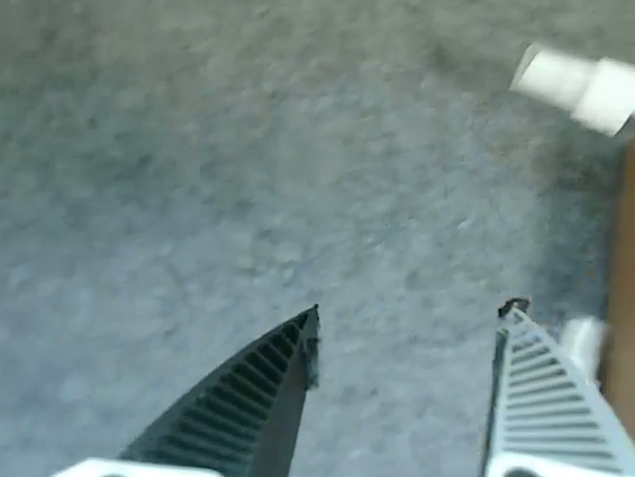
distance camera the spot at pixel x=177, y=153
Answer:
around 244mm
closer to camera: the spot at pixel x=168, y=74 or the spot at pixel x=611, y=280?
Answer:
the spot at pixel x=611, y=280
Need depth of the spot at pixel x=508, y=388 from the camera.
Answer:
around 95mm
I'd like the distance from the camera to the spot at pixel x=386, y=423.
Answer:
around 220mm
If I drew a straight line from the spot at pixel x=177, y=153 to the spot at pixel x=237, y=156, how long would it be?
Answer:
around 29mm
What is the depth value of the spot at pixel x=96, y=296?
Answer:
around 241mm
